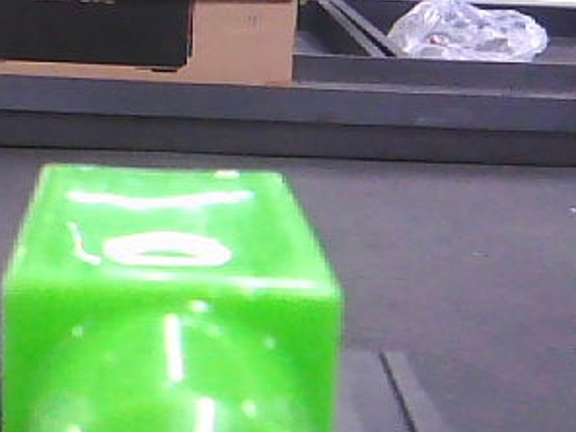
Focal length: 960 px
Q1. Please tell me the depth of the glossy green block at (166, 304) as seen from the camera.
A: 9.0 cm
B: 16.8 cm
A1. A

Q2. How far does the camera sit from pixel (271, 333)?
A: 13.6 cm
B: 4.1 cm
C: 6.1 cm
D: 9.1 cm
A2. D

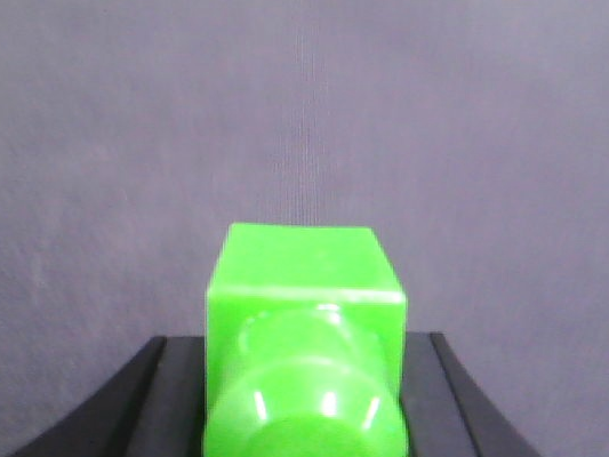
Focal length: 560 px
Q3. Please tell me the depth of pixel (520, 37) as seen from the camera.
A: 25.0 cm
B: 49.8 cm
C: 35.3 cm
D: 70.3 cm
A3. B

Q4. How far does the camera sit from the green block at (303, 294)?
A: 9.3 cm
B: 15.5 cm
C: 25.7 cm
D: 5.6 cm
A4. A

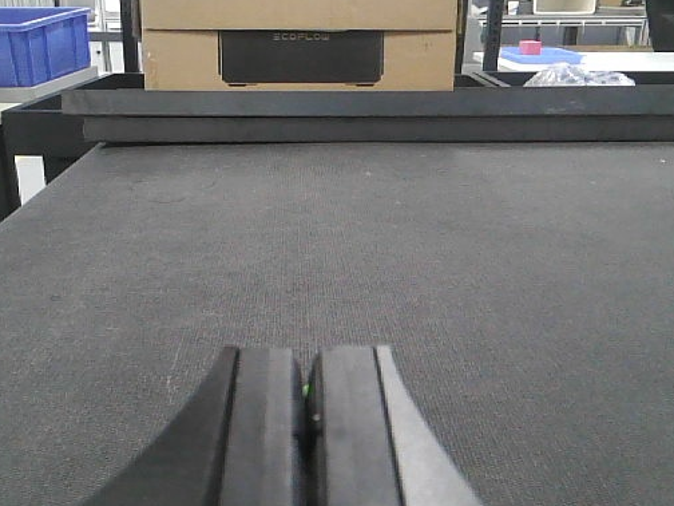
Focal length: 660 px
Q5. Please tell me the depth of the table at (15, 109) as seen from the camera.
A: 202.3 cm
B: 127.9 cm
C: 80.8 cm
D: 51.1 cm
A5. B

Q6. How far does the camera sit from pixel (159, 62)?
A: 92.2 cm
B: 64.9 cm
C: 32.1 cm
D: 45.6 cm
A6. A

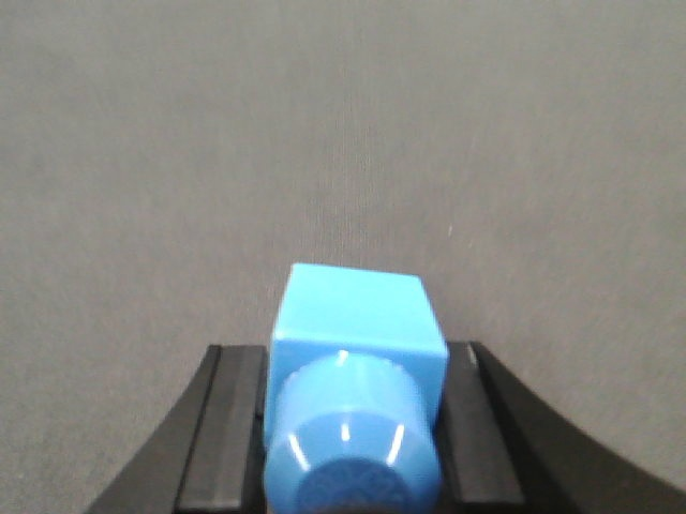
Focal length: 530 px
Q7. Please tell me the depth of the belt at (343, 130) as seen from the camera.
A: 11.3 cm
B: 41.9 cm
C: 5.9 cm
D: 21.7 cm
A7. B

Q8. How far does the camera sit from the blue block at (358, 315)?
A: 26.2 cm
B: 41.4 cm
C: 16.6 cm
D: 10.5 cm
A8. D

